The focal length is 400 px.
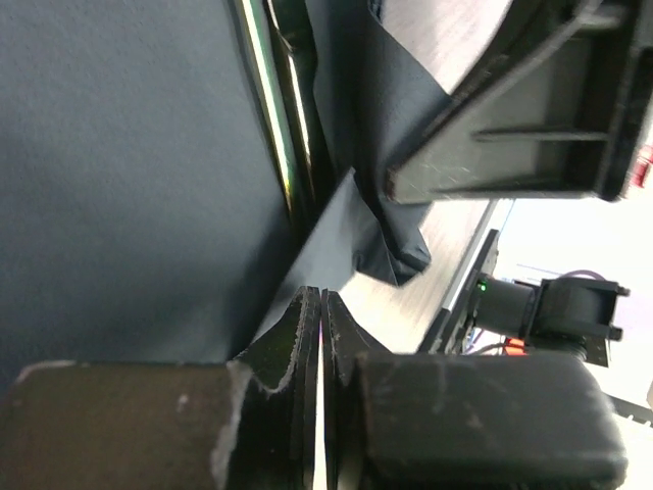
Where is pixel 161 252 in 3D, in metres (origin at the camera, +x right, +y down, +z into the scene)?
(-0.049, 0.002, 0.118)

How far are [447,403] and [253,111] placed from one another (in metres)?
0.125

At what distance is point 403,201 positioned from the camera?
155mm

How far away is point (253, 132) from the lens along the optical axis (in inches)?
5.44

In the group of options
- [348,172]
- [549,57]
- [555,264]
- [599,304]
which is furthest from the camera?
[555,264]

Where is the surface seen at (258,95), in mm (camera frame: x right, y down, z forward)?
(-24, -52, 136)

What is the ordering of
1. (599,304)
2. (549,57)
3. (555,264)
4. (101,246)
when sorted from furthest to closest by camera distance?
(555,264)
(599,304)
(549,57)
(101,246)

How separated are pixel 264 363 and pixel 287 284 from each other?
0.079 metres

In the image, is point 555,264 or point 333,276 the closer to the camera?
point 333,276

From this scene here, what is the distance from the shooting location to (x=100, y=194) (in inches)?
3.91

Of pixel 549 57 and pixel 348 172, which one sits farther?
pixel 348 172

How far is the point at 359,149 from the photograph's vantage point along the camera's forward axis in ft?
0.579

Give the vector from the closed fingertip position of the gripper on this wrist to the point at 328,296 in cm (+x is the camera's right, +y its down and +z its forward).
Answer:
(0.4, -0.2, -1.5)

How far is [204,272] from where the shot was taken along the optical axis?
13.3 centimetres

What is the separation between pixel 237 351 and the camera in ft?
0.511

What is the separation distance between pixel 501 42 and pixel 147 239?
0.149 meters

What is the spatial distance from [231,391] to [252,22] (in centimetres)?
12.4

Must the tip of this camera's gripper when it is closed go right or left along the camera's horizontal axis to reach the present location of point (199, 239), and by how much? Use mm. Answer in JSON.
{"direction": "left", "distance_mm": 38}

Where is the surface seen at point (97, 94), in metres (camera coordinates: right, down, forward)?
(-0.054, -0.036, 0.094)

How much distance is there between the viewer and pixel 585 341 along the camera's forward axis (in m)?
0.384

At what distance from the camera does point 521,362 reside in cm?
3.4

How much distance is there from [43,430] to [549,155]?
176 millimetres

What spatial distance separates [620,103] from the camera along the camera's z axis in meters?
0.138

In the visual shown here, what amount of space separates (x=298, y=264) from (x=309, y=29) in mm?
88

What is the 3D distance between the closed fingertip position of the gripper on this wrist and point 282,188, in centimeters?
4.4

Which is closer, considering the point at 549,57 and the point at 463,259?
the point at 549,57

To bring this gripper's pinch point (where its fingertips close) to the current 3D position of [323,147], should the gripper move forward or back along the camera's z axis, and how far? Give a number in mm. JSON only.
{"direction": "forward", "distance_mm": 20}
